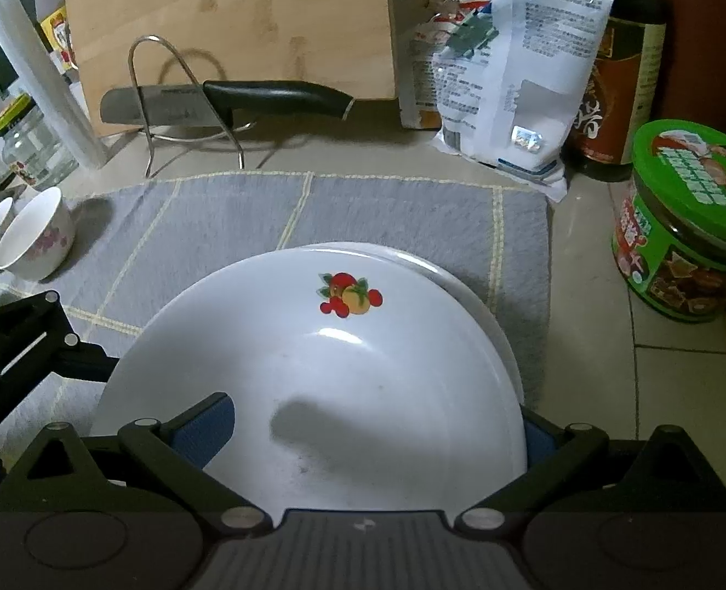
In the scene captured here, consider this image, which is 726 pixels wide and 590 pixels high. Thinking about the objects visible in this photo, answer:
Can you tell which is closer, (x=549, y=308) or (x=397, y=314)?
(x=397, y=314)

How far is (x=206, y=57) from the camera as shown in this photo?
0.932 feet

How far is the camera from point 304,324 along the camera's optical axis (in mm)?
170

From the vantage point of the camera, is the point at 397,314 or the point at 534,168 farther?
the point at 534,168

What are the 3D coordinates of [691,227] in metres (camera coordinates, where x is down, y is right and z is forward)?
(-0.032, 0.149, 0.140)

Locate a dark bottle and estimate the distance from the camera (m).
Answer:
[619,67], 0.178 m

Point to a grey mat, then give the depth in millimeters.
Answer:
(378, 209), 276 millimeters

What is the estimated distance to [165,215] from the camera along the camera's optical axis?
1.094 feet

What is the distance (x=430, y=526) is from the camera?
0.176 ft

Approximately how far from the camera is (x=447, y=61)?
9.52 inches

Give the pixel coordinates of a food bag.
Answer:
(515, 67)

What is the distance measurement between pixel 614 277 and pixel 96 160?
0.58 meters

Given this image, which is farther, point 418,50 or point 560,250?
point 418,50

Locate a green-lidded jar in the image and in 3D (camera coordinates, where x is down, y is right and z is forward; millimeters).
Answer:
(702, 220), at (-34, 151, 133)

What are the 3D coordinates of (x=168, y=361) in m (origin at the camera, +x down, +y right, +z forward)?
(0.029, -0.087, 0.166)

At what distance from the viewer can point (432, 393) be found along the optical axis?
0.454 feet

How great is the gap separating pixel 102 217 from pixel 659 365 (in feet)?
1.61

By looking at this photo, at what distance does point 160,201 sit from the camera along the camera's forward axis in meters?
0.35

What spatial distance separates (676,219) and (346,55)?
0.24 meters

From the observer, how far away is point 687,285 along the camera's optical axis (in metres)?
0.16

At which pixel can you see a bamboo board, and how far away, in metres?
[225,12], 0.256 metres

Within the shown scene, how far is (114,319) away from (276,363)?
0.19 m

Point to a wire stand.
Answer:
(142, 109)
